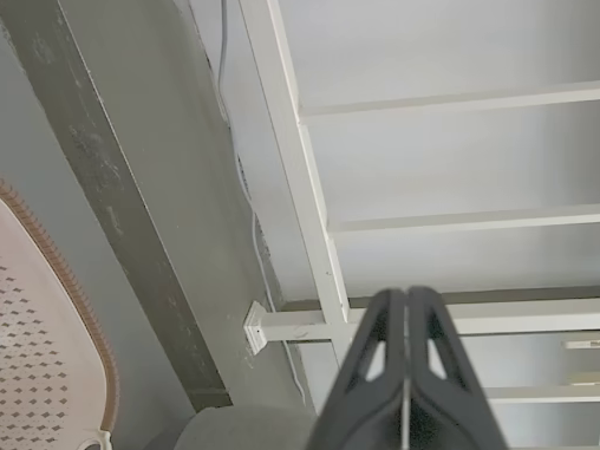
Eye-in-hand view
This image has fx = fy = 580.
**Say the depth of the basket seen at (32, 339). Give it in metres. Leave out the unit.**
0.563

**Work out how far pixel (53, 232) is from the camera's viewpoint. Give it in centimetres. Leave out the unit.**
72.9

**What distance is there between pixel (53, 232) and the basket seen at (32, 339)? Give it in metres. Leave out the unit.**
0.197

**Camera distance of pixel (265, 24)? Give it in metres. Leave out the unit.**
0.760

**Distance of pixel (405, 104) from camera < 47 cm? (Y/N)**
N

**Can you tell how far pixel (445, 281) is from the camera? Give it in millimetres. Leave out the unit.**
1182

